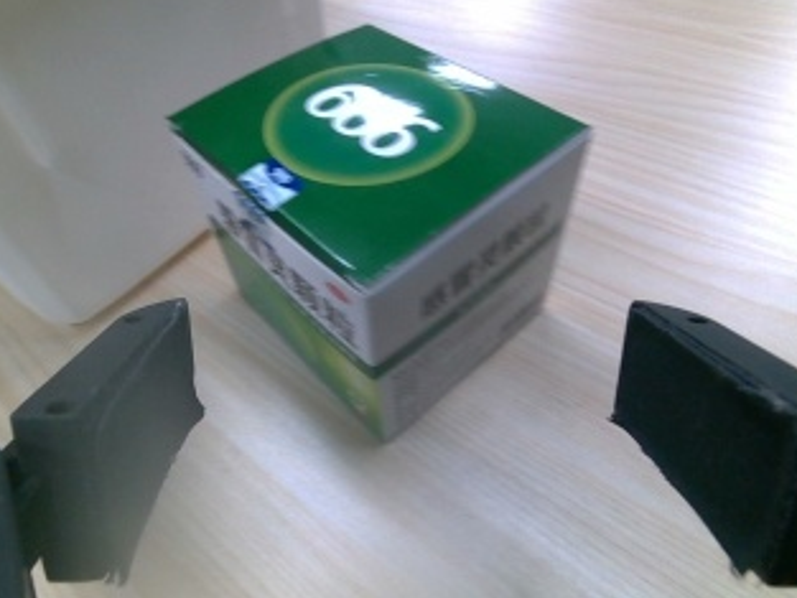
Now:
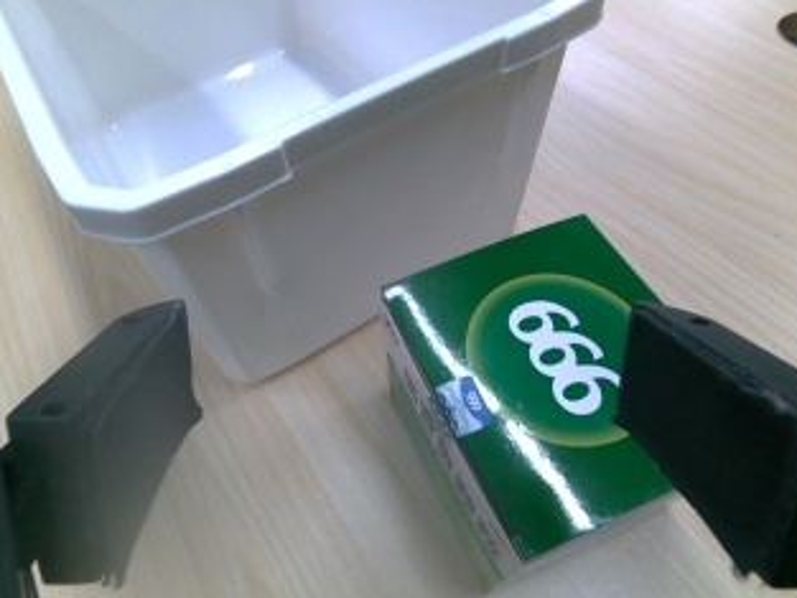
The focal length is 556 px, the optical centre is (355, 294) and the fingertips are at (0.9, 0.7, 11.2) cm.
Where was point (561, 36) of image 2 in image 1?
out of view
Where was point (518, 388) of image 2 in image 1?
[325, 153]
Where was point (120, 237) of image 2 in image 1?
out of view
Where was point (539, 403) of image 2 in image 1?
[350, 158]
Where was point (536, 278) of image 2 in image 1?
[329, 72]
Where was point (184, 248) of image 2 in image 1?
out of view
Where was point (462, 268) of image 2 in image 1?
[250, 83]
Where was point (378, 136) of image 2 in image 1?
out of view
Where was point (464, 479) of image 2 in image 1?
[292, 257]
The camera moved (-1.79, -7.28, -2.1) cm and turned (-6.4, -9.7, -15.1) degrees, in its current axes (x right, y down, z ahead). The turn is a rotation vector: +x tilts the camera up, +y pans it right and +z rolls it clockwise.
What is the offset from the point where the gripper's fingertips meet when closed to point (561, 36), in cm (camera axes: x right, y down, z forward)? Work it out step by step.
In image 1: out of view, so can't triangulate
Depth ~ 17.0 cm
Right of the camera ~ 6.4 cm
Down from the camera ~ -8.0 cm
Offset = (right, down, depth) - fingertips = (6.4, -8.0, 17.0) - (0.9, 0.7, 11.2) = (5.5, -8.7, 5.8) cm
Would the fingertips close on that exact spot? no
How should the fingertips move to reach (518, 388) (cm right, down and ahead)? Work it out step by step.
In image 1: (325, 153)
Lens distortion: small
Without the rotation = (325, 153) rotated by (6.4, 9.7, 15.1) degrees = (467, 93)
Parallax in y = 93 - 388 = -295 px
Pixels from centre = 93 - 294 = -201 px
Depth = (focal length * move down - pixels from centre * move ahead) / parallax = (556 * (-7.28) - (-201) * (-2.1)) / (-295) = (-4047.68 - 422.1) / (-295) = -4469.78 / (-295) = 15.2 cm
Right of the camera = (x - centre x) * depth / focal length = (518 - 355) * 15.2 / 556 = 4.5 cm
Down from the camera = (y - centre y) * depth / focal length = (388 - 294) * 15.2 / 556 = 2.6 cm
Offset = (right, down, depth) - fingertips = (4.5, 2.6, 15.2) - (0.9, 0.7, 11.2) = (3.6, 1.9, 4.0) cm
Would the fingertips close on that exact spot? no
